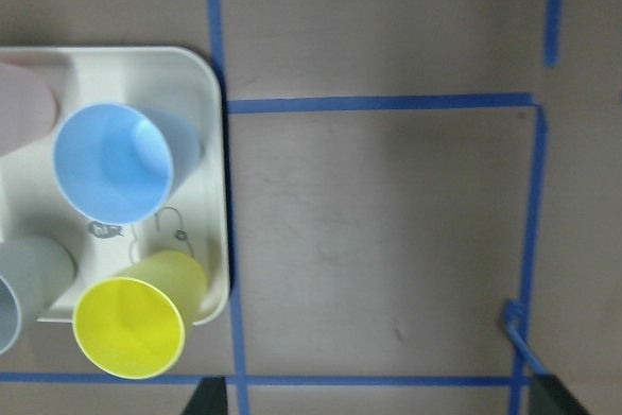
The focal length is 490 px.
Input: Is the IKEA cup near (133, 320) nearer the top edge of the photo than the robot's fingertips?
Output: Yes.
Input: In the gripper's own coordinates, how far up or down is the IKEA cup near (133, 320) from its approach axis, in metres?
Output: Down by 0.055 metres.
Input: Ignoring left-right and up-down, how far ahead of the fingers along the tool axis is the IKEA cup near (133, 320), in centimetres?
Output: 21.5 centimetres.
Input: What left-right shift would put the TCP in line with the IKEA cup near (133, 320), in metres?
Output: Left by 0.174 metres.
